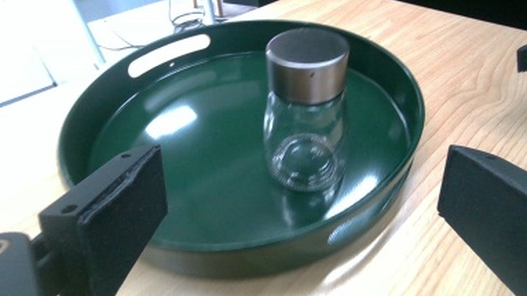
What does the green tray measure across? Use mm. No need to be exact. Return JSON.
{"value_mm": 258}

